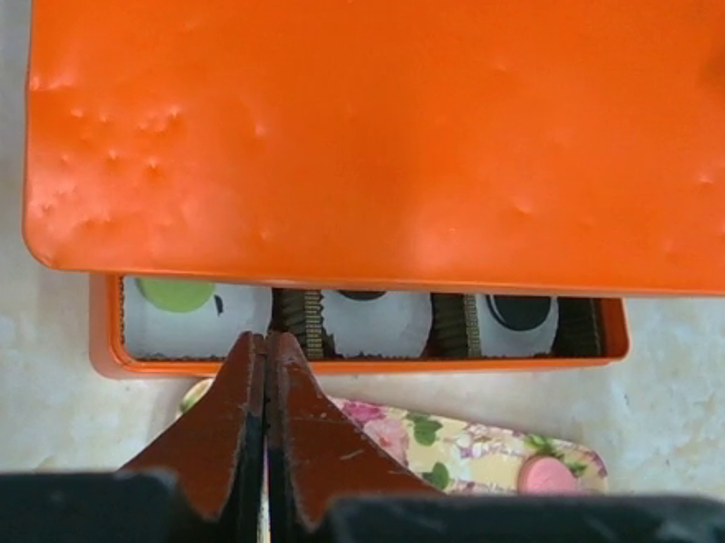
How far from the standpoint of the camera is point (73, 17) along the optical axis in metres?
0.229

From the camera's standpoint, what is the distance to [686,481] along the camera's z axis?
21.78 inches

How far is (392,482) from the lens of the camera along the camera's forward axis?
8.2 cm

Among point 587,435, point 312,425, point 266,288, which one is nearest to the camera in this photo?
point 312,425

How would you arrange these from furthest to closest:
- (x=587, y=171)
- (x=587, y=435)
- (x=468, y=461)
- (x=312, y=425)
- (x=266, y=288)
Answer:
1. (x=587, y=435)
2. (x=468, y=461)
3. (x=266, y=288)
4. (x=587, y=171)
5. (x=312, y=425)

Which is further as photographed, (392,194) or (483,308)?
(483,308)

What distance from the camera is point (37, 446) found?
0.331m

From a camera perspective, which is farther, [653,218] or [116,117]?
[653,218]

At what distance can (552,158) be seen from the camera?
262 mm

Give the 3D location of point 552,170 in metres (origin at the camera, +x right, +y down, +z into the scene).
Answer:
(0.066, -0.036, 0.263)

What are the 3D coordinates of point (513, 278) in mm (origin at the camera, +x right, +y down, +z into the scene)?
(52, 2, 262)

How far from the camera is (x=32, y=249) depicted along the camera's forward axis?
0.229 meters

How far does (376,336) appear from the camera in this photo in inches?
17.04

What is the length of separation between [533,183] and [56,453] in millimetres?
253

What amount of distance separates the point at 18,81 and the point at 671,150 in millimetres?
314

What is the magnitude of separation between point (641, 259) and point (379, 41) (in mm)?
122

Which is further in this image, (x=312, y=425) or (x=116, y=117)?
(x=116, y=117)

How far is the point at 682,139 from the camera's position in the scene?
0.272m

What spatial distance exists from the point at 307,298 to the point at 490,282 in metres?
0.138

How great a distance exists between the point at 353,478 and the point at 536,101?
21.0 cm

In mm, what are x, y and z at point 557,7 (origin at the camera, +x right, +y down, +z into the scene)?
(68, -94, 260)

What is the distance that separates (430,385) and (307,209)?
239mm

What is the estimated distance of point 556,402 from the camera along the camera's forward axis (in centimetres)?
50.6
